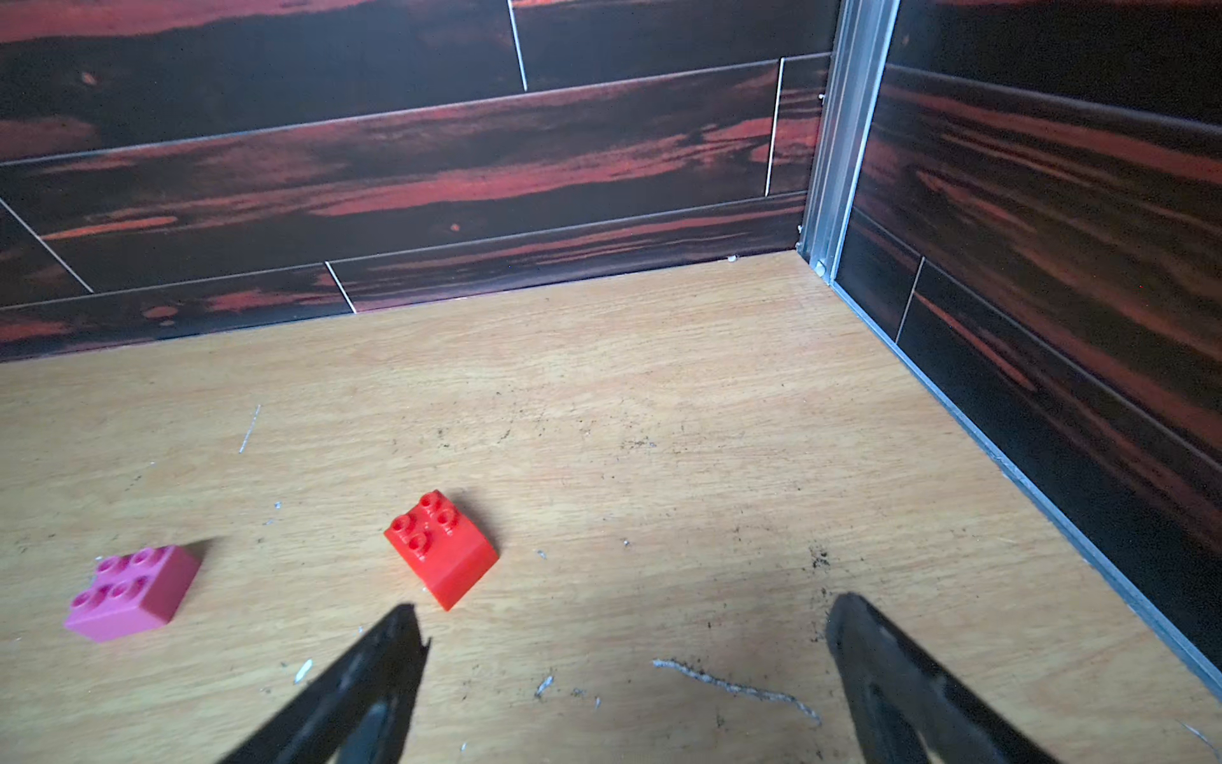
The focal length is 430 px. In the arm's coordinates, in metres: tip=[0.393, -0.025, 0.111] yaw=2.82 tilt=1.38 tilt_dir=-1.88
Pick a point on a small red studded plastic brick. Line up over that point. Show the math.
Small red studded plastic brick: pixel (440, 546)
Spot straight below the gripper: (641, 763)
Error right in the picture ≈ -0.094 m
Error up in the picture ≈ 0.074 m
Picture right, in the arm's axes = (cos(yaw), sin(yaw)) = (cos(2.82), sin(2.82)) = (-0.949, 0.316)
Picture up, in the arm's axes = (-sin(yaw), cos(yaw)) = (-0.316, -0.949)
Move = error right * picture right + error up * picture up = -0.094 * (-0.949, 0.316) + 0.074 * (-0.316, -0.949) = (0.066, -0.100) m
New position = tip + move = (0.393, -0.025) + (0.066, -0.100) = (0.459, -0.125) m
Length of the move = sqrt(0.066^2 + (-0.100)^2) = 0.120 m
Lined up already (within 0.02 m)? 0.120 >= 0.02, so no
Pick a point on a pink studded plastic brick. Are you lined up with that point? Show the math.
Pink studded plastic brick: pixel (132, 592)
Spot straight below the gripper: (641, 763)
Error right in the picture ≈ -0.242 m
Error up in the picture ≈ 0.059 m
Picture right, in the arm's axes = (cos(yaw), sin(yaw)) = (cos(2.82), sin(2.82)) = (-0.949, 0.316)
Picture up, in the arm's axes = (-sin(yaw), cos(yaw)) = (-0.316, -0.949)
Move = error right * picture right + error up * picture up = -0.242 * (-0.949, 0.316) + 0.059 * (-0.316, -0.949) = (0.211, -0.132) m
New position = tip + move = (0.393, -0.025) + (0.211, -0.132) = (0.604, -0.157) m
Length of the move = sqrt(0.211^2 + (-0.132)^2) = 0.249 m
Lined up (within 0.02 m)? 0.249 >= 0.02, so no
